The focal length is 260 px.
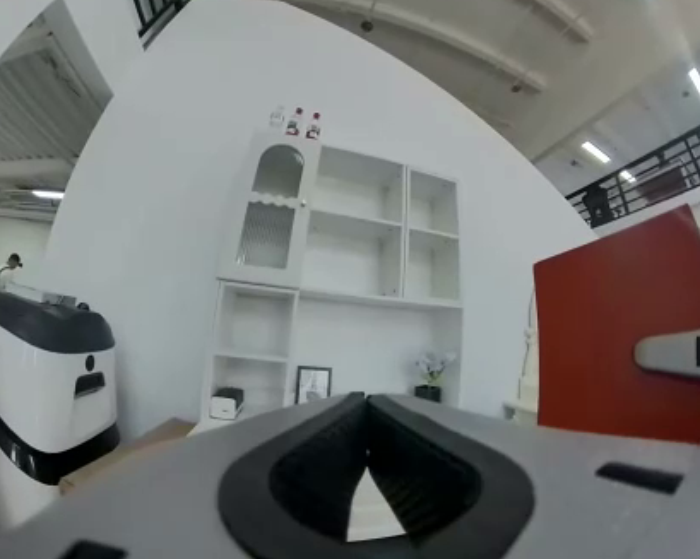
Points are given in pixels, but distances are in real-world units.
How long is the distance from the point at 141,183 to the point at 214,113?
558mm

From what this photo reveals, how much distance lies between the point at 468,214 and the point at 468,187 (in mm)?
209

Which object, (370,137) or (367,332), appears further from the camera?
(370,137)

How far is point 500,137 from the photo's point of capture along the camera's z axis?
5.782 feet

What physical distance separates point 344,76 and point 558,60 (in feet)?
17.754

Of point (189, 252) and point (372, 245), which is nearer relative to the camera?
point (189, 252)

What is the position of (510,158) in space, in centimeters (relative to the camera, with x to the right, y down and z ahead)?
(128.1, -97.4, 173.7)

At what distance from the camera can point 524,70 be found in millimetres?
3748

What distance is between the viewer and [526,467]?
0.049 meters

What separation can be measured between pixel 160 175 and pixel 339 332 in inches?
47.05

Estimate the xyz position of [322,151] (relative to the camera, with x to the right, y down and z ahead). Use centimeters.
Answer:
(-12.9, -58.2, 110.0)

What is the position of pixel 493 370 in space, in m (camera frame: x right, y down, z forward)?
(0.827, 0.535, 1.340)

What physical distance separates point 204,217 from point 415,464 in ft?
4.275

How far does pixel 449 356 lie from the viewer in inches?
40.98

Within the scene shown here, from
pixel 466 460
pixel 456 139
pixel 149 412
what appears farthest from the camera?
pixel 456 139

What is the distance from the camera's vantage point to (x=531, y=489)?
0.041 metres

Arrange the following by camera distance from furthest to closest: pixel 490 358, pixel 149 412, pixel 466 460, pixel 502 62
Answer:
1. pixel 502 62
2. pixel 490 358
3. pixel 149 412
4. pixel 466 460

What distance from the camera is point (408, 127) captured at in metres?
1.525

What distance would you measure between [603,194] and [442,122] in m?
4.796

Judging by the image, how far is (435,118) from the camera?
5.286 feet

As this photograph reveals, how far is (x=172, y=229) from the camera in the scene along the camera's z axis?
1075mm

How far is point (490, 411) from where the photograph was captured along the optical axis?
129.2cm

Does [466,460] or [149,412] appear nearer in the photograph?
[466,460]
